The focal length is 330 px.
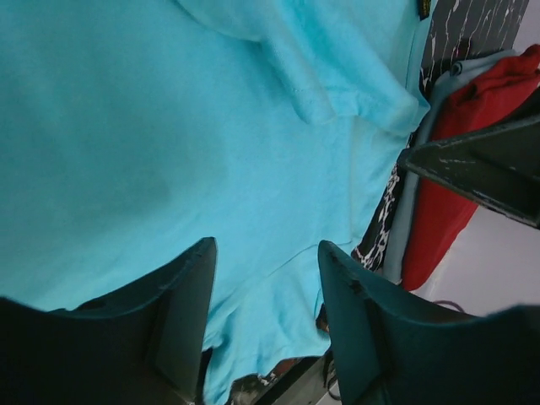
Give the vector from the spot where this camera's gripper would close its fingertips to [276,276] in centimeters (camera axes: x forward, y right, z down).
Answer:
(10.7, 0.6, 3.6)

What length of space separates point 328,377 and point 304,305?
0.715 feet

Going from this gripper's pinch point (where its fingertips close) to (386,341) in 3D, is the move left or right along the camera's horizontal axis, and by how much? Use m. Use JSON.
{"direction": "right", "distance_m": 0.025}

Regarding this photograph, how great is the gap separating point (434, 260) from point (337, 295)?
13.52 inches

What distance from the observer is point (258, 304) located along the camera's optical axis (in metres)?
0.256

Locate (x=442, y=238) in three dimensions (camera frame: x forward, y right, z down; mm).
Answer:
(382, 200, 38)

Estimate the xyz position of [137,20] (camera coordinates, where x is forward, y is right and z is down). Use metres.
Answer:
(0.119, -0.049, -0.068)

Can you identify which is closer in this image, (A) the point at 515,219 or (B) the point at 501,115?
(A) the point at 515,219

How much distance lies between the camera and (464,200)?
37.2cm

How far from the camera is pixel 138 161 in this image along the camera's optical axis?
143mm

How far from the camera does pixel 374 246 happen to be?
387mm

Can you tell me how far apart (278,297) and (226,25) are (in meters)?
0.204

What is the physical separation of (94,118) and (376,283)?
0.116 metres

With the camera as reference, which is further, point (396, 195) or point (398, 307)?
point (396, 195)

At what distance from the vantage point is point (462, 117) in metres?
0.302

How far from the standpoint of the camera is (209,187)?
17.6 centimetres

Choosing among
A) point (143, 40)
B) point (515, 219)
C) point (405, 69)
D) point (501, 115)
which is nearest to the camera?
point (143, 40)

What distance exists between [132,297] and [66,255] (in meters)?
0.079

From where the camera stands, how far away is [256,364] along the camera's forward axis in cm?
29.7

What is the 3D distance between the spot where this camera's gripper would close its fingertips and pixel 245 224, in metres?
0.062

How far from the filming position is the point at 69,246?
13.8 cm

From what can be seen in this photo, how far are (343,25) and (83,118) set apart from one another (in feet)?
0.436

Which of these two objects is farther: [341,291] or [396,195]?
[396,195]

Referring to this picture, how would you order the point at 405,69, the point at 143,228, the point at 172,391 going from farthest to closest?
the point at 405,69, the point at 143,228, the point at 172,391

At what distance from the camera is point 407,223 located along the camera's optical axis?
375 mm

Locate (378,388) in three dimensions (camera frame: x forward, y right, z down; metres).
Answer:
(0.072, 0.024, 0.040)

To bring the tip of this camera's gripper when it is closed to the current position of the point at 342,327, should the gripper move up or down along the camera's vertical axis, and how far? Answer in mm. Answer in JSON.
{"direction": "down", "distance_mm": 20}
